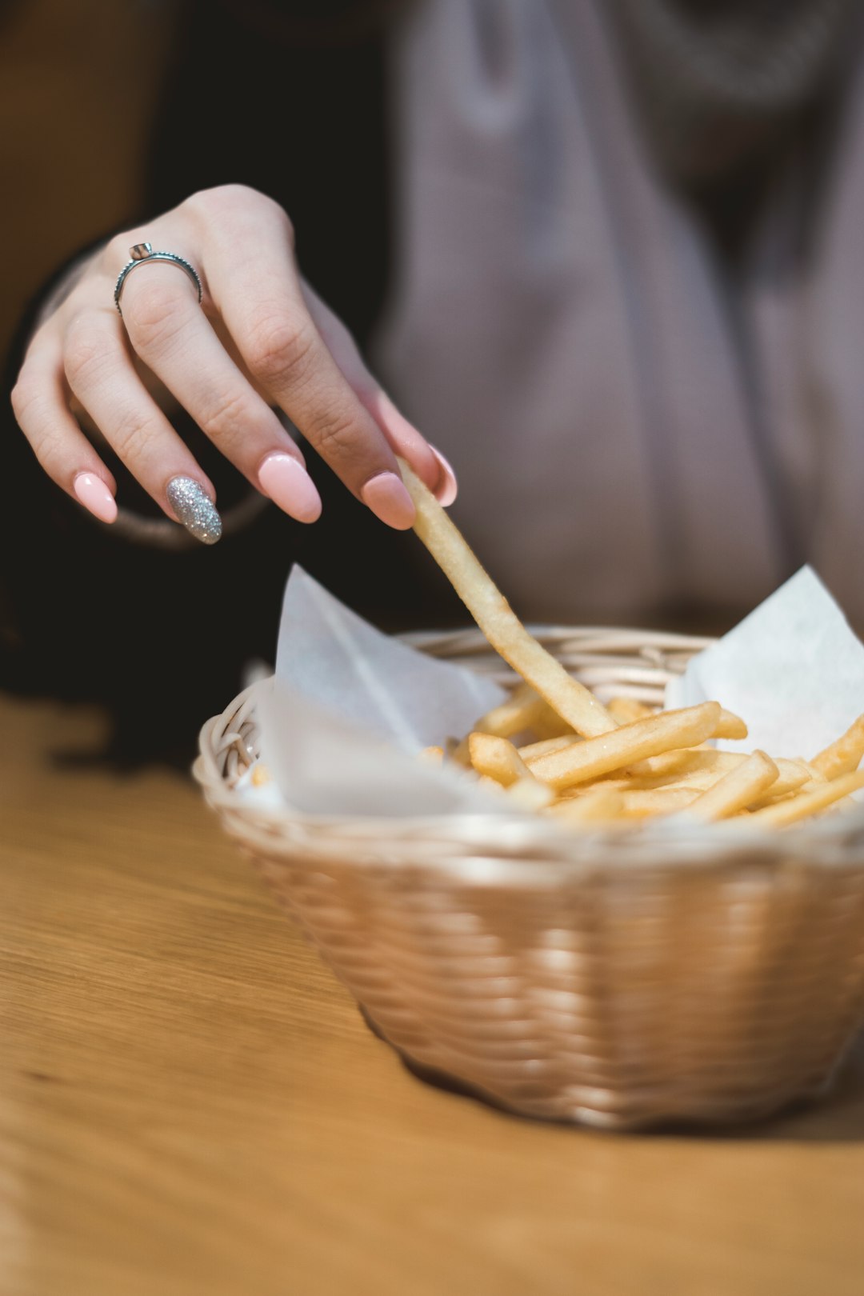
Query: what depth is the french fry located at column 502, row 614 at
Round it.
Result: 0.41 metres
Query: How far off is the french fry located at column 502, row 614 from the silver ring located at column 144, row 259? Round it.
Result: 0.13 metres
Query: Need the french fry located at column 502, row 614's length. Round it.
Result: 0.08 metres
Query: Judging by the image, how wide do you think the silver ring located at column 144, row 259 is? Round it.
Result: 0.02 metres
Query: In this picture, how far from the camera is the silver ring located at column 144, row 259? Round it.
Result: 0.43 metres
